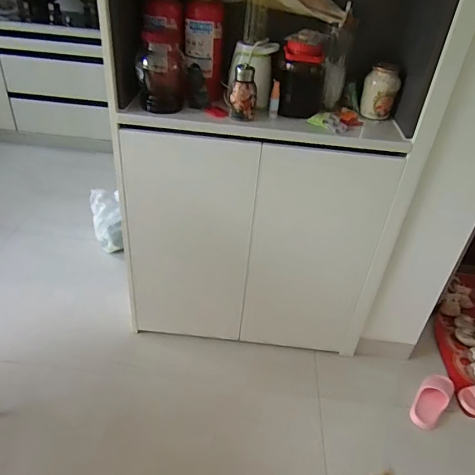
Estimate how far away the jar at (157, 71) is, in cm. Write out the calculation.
Edges: (159, 29), (159, 113)
True size ≈ 23.5 cm
Apparent size = 113 − 29 = 84 px
Focal length ≈ 420 px
Distance from the camera = focal length × true size / apparent size = 420 × 23.5 / 84 = 117.5 cm
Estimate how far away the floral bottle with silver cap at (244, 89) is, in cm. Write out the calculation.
Edges: (242, 64), (242, 120)
True size ≈ 15.3 cm
Apparent size = 120 − 64 = 56 px
Distance from the camera = focal length × true size / apparent size = 420 × 15.3 / 56 = 114.8 cm
